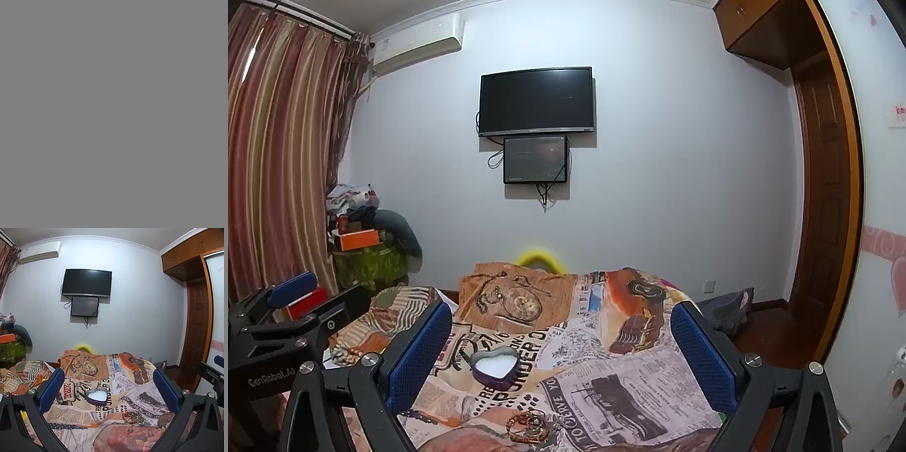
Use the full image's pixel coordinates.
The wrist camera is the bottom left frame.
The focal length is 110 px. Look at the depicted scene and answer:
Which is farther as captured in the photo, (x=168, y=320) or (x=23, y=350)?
(x=168, y=320)

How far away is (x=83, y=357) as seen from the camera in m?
0.83

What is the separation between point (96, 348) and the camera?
5.463ft

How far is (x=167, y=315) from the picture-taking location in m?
1.83

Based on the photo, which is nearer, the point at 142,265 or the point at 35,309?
the point at 35,309

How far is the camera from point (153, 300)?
5.635 ft

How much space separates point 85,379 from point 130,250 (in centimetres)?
217.3

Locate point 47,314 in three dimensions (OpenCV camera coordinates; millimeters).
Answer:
(-1011, -393, 1391)

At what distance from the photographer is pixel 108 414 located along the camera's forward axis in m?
0.32

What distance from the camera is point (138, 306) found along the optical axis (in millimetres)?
1681

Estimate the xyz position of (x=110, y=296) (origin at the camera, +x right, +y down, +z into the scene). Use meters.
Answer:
(-0.017, -0.685, 1.557)

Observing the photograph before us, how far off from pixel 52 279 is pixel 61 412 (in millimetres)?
1769

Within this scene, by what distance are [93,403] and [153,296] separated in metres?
1.88

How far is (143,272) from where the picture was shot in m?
1.58

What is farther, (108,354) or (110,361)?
(108,354)

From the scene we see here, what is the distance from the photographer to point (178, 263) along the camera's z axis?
116.1 centimetres

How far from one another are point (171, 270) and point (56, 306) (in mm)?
2180
